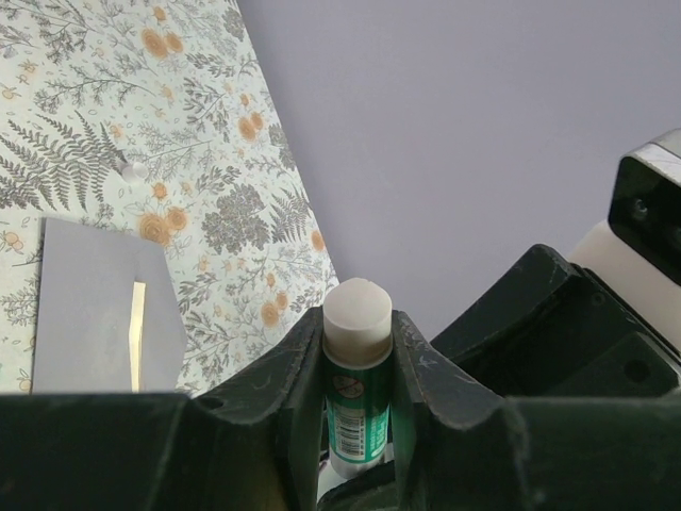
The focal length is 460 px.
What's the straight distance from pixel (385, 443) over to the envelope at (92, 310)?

0.404 m.

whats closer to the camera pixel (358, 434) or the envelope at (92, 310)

Pixel (358, 434).

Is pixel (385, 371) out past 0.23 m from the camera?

Nope.

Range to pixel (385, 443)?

0.153 m.

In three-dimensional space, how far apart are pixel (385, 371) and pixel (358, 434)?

0.029 m.

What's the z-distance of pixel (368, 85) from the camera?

0.805 m.

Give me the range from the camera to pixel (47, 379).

0.412 m.

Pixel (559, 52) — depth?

0.674 m.

